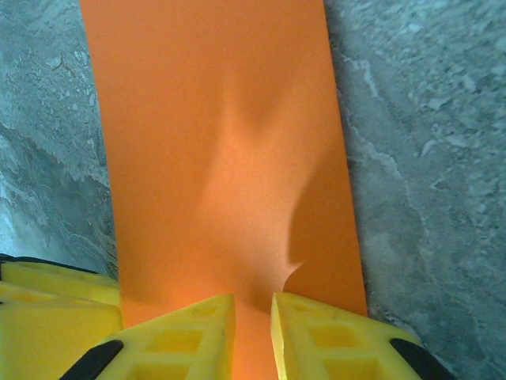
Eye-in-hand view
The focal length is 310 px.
How far should I advance the hand so its fingertips are level with the paper located at x=213, y=119? Answer in a sentence. Ignoring sideways offset, the paper located at x=213, y=119 is ahead of the fingertips along the tool axis by 2.2 cm.
The paper located at x=213, y=119, left of the hand or right of it? Answer in a sentence. To center on the paper located at x=213, y=119, the arm must translate left.
Given the wrist camera frame, should the end effector be moved up or down to point directly at the paper located at x=213, y=119? Answer in a sentence. As shown by the wrist cam, the gripper reaches the paper located at x=213, y=119 in aim by moving up.
